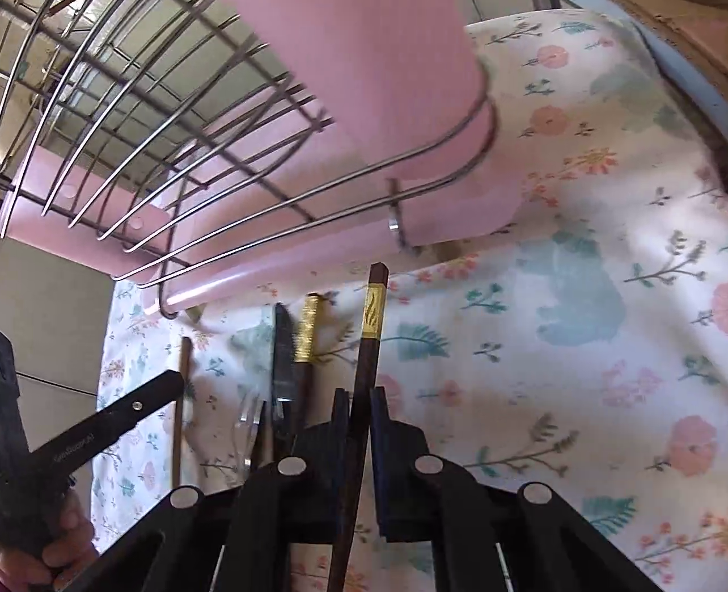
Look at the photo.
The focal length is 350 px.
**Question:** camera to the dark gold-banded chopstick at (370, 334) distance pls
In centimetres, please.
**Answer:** 12.6 cm

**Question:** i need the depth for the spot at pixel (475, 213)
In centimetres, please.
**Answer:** 12.7 cm

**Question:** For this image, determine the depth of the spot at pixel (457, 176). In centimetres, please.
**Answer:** 12.3 cm

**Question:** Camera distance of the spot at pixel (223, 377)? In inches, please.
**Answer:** 7.8 in

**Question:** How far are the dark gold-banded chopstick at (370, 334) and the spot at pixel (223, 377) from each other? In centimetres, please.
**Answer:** 12.1 cm

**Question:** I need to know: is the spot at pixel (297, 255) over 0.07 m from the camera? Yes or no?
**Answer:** Yes

